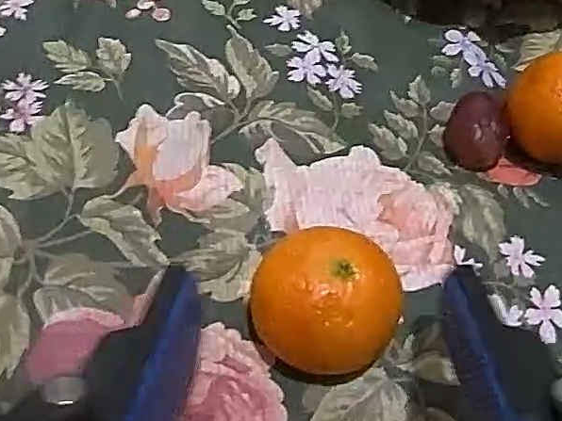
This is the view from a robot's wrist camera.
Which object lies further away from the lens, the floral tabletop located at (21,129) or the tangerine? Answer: The floral tabletop sits farther back.
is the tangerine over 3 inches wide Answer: No
